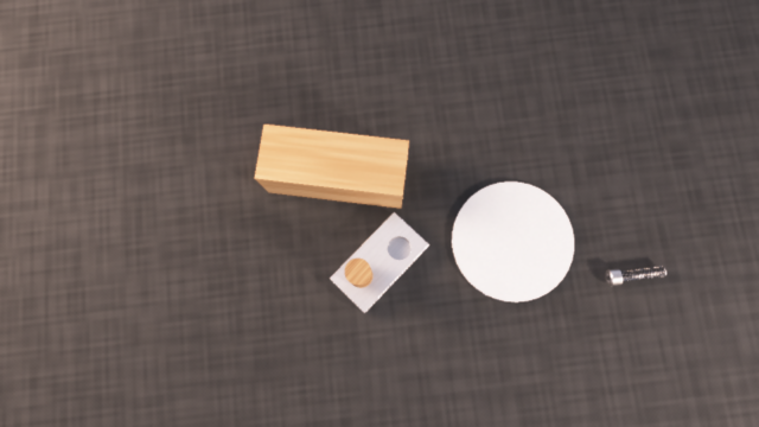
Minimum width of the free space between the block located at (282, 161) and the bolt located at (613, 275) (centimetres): 16
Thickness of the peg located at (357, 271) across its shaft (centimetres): 2
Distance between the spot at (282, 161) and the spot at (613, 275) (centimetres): 25
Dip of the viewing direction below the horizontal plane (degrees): 79
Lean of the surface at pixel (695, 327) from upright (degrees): 90
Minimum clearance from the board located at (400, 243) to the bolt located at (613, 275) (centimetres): 13
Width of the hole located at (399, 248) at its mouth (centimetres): 2
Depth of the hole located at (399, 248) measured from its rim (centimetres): 1
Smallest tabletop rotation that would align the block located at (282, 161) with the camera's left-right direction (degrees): 7
